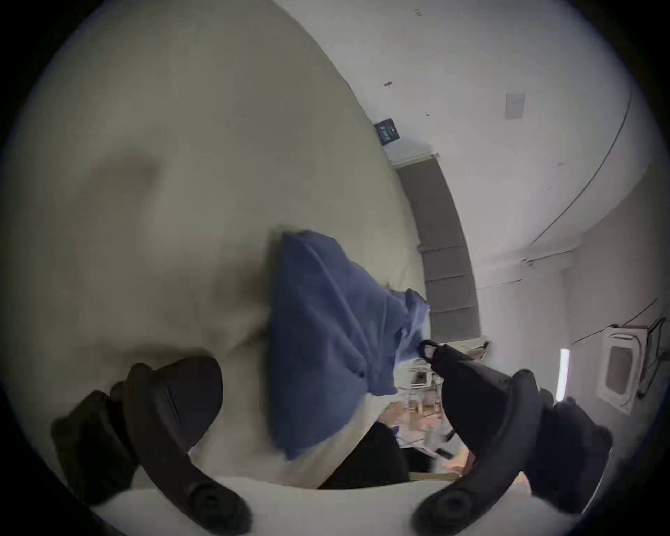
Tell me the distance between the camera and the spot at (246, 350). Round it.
~10 cm.
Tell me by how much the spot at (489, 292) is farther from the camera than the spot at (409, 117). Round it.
~157 cm.
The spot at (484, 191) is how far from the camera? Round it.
~152 cm.
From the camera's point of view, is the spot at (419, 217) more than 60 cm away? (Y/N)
Y.
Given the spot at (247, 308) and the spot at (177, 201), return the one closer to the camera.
The spot at (177, 201).
